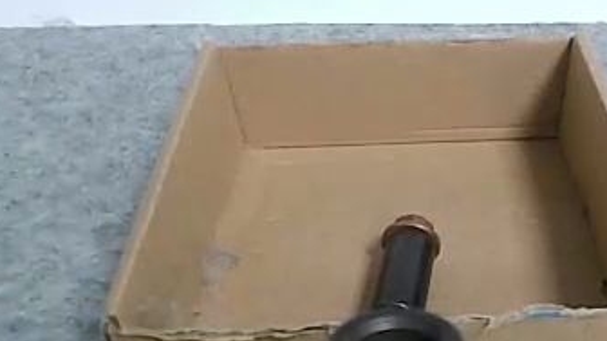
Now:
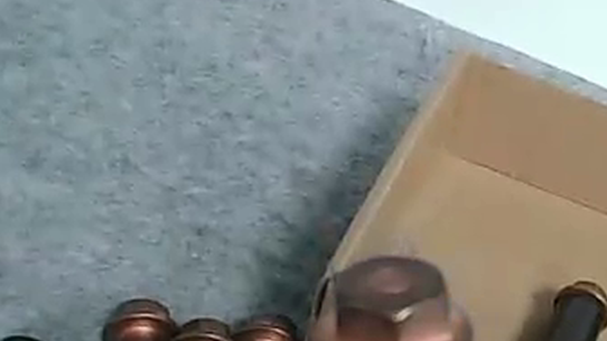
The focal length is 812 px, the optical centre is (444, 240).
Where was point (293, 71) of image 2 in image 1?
[72, 133]
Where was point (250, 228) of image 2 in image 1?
[64, 303]
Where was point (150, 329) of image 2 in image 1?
out of view
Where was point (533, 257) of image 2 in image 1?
[360, 213]
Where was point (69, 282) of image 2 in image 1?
out of view
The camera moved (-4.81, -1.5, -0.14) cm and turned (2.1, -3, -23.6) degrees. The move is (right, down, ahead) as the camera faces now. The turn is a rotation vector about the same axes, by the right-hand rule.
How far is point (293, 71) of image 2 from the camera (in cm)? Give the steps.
Same point in image 1: (72, 133)
Lens distortion: small
With the camera's turn undone = (72, 133) rotated by (-2.1, 3, 23.6) degrees = (189, 37)
Parallax in x = 189 - 293 = -104 px
Pixels from centre = 189 - 444 = -255 px
Depth = (focal length * move right - pixels from centre * move ahead) / parallax = (812 * (-4.81) - (-255) * (-0.14)) / (-104) = (-3905.72 - 35.7) / (-104) = -3941.42 / (-104) = 37.9 cm
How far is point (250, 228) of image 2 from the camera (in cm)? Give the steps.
Same point in image 1: (64, 303)
Lens distortion: small
With the camera's turn undone = (64, 303) rotated by (-2.1, 3, 23.6) degrees = (114, 185)
Parallax in x = 114 - 250 = -136 px
Pixels from centre = 114 - 444 = -330 px
Depth = (focal length * move right - pixels from centre * move ahead) / parallax = (812 * (-4.81) - (-330) * (-0.14)) / (-136) = (-3905.72 - 46.2) / (-136) = -3951.92 / (-136) = 29.1 cm
